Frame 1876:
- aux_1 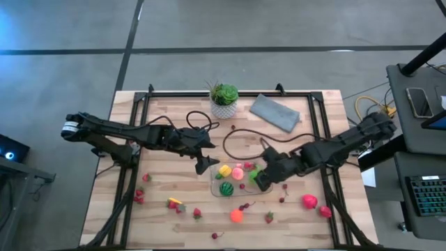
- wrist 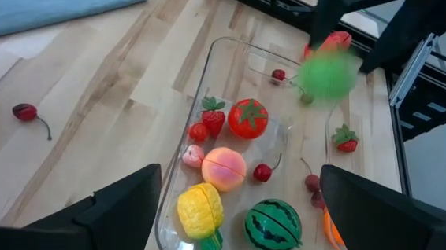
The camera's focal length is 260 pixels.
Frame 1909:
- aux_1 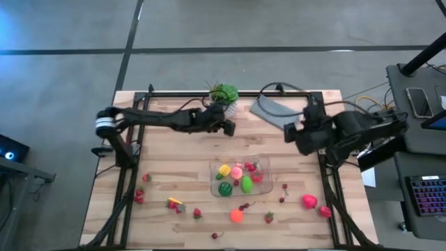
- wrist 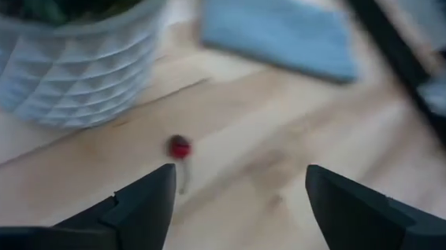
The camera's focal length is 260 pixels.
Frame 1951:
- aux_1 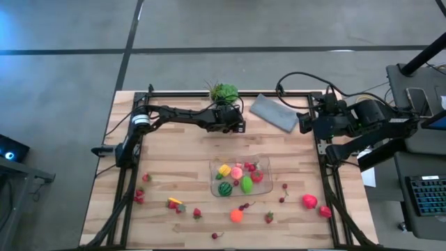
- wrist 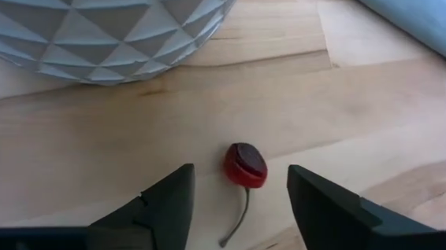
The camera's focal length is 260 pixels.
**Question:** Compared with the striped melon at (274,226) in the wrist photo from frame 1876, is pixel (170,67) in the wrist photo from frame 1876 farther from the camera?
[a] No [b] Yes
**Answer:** [b] Yes

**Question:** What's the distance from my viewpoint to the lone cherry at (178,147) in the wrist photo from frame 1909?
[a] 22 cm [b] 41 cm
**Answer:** [a] 22 cm

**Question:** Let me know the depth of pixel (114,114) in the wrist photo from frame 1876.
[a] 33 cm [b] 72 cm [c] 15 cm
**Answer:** [a] 33 cm

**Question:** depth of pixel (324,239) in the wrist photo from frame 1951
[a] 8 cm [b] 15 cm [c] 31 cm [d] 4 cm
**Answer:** [a] 8 cm

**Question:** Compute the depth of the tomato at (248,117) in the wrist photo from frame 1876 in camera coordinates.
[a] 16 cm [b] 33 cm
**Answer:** [b] 33 cm

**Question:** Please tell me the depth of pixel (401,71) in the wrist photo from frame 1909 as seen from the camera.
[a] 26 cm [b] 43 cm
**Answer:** [b] 43 cm

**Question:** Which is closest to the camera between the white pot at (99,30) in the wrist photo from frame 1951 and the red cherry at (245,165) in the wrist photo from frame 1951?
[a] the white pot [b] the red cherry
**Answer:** [a] the white pot

